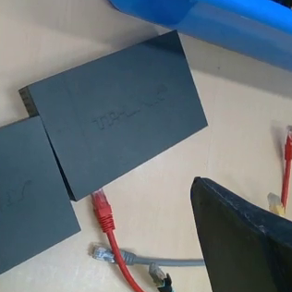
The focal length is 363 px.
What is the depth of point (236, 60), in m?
0.416
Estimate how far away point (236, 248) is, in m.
0.099
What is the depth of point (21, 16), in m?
0.292
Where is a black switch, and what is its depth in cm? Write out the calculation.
Position in the image: (118, 115)
Edges: (100, 58), (141, 163)
Span in the image = sqrt((141 - 100)^2 + (163 - 58)^2) = 113 px
Real span ≈ 9.7 cm
Depth = focal length * real span / span in the image = 363 * 9.7 / 113 = 31.2 cm
